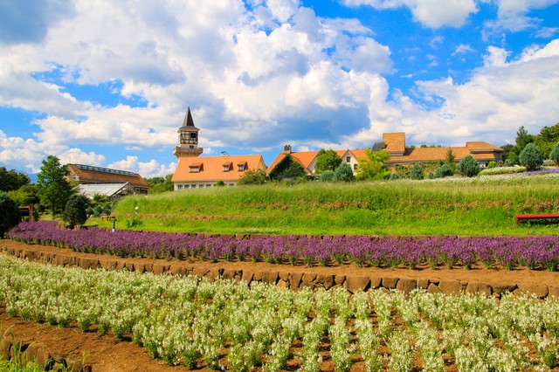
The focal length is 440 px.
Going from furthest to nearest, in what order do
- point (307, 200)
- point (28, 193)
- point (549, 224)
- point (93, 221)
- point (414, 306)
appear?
point (28, 193) → point (93, 221) → point (307, 200) → point (549, 224) → point (414, 306)

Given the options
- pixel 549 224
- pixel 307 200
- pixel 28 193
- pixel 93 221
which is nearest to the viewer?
pixel 549 224

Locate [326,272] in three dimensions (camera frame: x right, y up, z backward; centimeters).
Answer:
(95, -175, -894)

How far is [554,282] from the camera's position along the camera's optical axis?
744cm

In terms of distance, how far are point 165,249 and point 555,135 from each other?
82.6 m

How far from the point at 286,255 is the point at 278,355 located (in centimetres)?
543

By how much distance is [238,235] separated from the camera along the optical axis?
13461mm

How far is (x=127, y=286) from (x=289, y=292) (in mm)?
3218

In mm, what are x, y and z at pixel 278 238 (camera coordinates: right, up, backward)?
(-36, -1460, -12148)

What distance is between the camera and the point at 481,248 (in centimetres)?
907

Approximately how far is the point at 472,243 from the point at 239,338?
6464mm

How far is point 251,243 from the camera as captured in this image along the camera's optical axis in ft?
37.1

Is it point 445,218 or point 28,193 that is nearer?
point 445,218

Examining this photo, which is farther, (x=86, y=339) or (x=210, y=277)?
(x=210, y=277)

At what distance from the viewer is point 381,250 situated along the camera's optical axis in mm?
9352

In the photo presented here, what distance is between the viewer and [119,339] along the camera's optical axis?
241 inches

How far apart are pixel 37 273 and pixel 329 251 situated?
21.6 feet

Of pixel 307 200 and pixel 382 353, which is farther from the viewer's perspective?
pixel 307 200

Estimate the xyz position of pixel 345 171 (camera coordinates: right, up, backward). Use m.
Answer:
(4.49, 0.98, -29.97)

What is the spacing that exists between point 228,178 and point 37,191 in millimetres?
27429

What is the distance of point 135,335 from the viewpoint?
5.79 m

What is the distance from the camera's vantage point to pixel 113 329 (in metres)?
6.07

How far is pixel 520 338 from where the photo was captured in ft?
18.1
